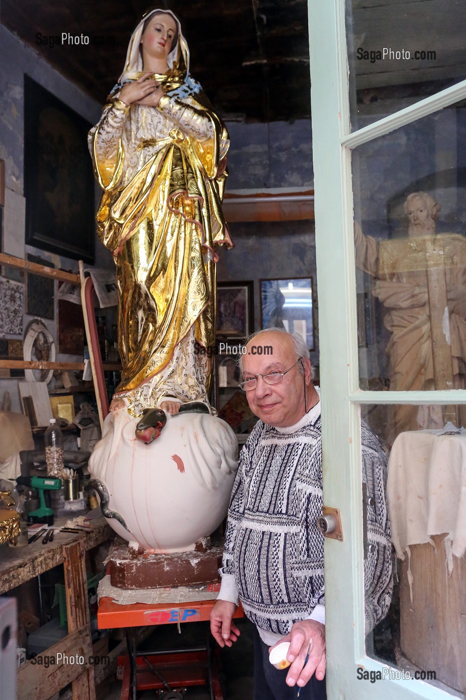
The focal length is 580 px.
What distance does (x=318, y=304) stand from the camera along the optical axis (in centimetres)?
128

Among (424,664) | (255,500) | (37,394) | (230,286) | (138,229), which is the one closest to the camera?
(424,664)

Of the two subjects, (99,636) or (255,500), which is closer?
(255,500)

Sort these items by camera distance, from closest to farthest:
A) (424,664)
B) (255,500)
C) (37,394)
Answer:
(424,664), (255,500), (37,394)

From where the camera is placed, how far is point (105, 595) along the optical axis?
211 cm

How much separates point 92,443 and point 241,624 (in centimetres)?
146

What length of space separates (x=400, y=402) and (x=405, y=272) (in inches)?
10.4

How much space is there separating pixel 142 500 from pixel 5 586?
557 mm

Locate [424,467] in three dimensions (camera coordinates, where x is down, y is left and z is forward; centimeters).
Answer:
(23, -37, 111)

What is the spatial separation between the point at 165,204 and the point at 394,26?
1502 mm

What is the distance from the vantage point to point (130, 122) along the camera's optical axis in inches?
105

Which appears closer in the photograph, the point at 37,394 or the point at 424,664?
the point at 424,664

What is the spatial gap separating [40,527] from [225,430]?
3.38ft

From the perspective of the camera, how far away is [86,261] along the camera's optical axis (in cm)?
426

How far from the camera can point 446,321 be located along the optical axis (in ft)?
3.57

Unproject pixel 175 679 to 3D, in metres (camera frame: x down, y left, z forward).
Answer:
(1.46, 0.25, 2.57)

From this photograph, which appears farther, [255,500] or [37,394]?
[37,394]

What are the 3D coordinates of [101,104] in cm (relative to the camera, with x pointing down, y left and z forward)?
(-196, 105, 463)

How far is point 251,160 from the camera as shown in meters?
5.16

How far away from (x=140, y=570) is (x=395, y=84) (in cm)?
181

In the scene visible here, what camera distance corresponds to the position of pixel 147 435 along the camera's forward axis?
7.00ft

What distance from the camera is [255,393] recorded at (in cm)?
172

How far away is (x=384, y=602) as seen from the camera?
1141mm
